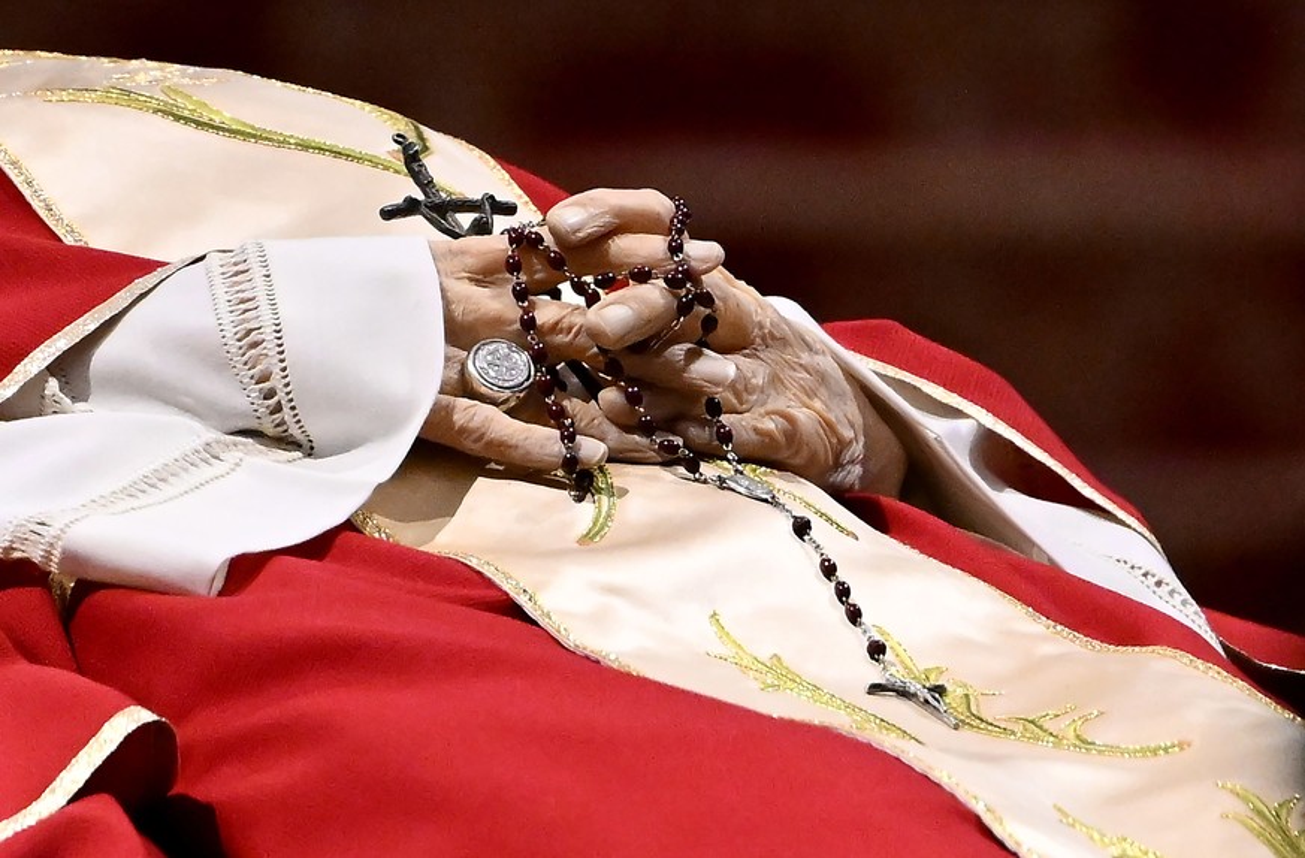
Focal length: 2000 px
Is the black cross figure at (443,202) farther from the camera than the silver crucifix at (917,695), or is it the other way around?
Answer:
the black cross figure
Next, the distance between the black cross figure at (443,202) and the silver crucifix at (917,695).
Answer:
30.1 cm or so.
